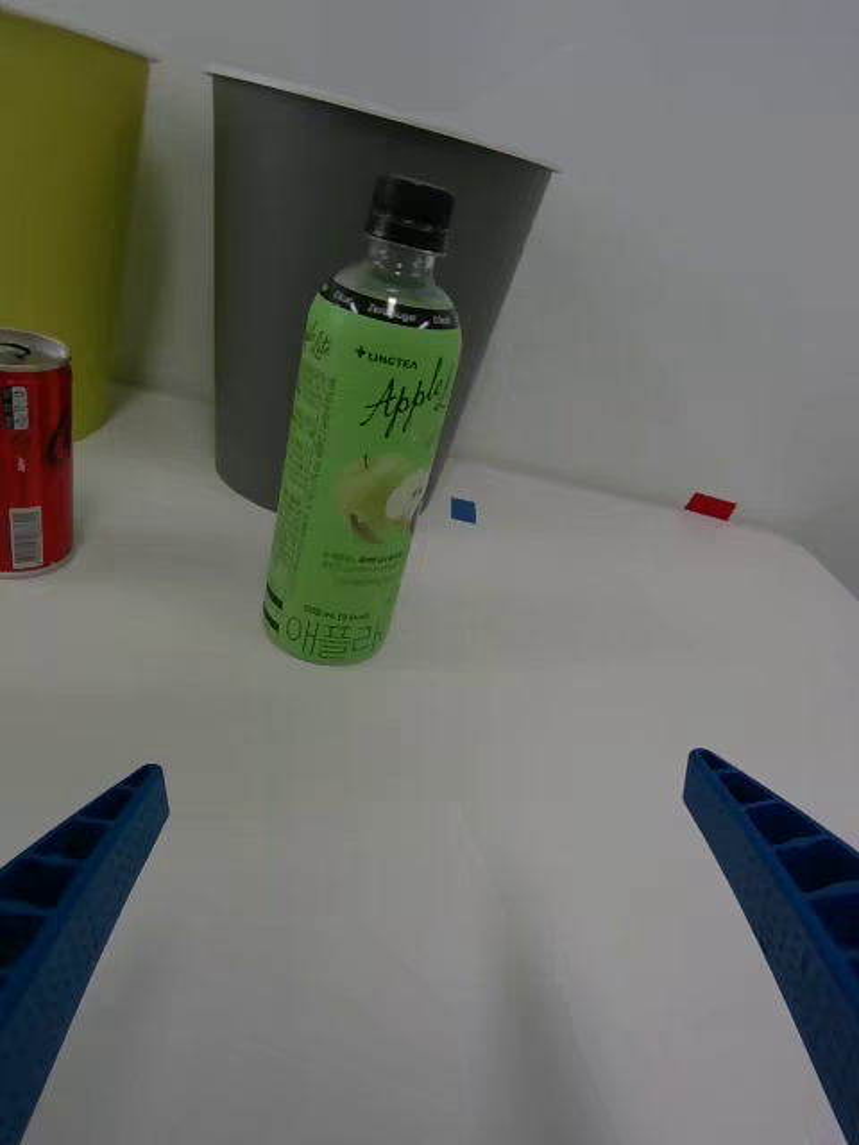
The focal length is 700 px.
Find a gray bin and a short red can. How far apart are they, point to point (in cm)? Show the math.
Gray bin: at (294, 285), depth ≈ 37.2 cm
Short red can: at (33, 457), depth ≈ 30.4 cm
Offset across the image ≈ 14.4 cm
Depth offset = 37.2 - 30.4 = 6.8 cm
Distance = √(offset across the image² + depth offset²) = √(14.4² + 6.8²) = 15.9 cm
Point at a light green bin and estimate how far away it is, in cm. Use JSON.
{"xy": [63, 213], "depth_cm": 37.9}
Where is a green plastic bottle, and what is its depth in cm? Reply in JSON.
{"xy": [358, 457], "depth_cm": 27.7}
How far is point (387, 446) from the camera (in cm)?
27.6
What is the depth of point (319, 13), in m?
0.441
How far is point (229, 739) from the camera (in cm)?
28.1
